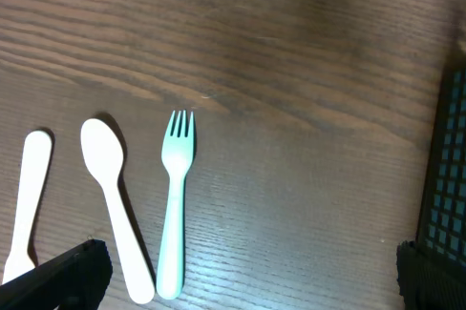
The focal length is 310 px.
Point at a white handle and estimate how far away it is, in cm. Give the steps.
Pixel: (169, 276)
Edges: (168, 299), (176, 179)
Size in the image = √((176 - 168)² + (299 - 179)²) = 120 px
Physical size ≈ 10.2 cm
Distance from the camera = focal length × physical size / size in the image = 310 × 10.2 / 120 = 26.4 cm
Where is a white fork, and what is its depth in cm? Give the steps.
Pixel: (178, 143)
Edges: (171, 299), (179, 112)
Size in the image = √((179 - 171)² + (299 - 112)²) = 187 px
Physical size ≈ 15.9 cm
Distance from the camera = focal length × physical size / size in the image = 310 × 15.9 / 187 = 26.4 cm
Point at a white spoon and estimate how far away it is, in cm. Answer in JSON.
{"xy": [101, 148], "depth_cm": 25.9}
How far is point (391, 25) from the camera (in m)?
0.26
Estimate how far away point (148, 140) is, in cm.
26.7
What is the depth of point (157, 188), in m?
0.27
